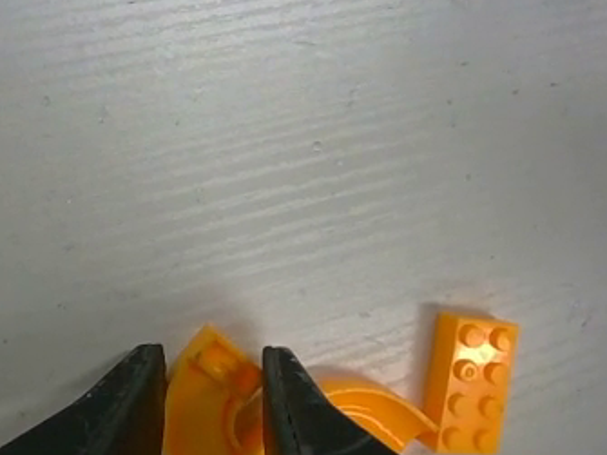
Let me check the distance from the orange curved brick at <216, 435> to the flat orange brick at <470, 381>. around 59 mm
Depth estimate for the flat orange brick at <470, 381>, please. around 163 mm
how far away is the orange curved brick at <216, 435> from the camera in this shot around 148 mm
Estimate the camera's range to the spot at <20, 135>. around 140 mm
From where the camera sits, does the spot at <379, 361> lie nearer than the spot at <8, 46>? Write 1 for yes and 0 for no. 0
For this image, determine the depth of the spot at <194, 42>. around 150 mm
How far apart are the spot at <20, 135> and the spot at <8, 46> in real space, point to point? around 17 mm
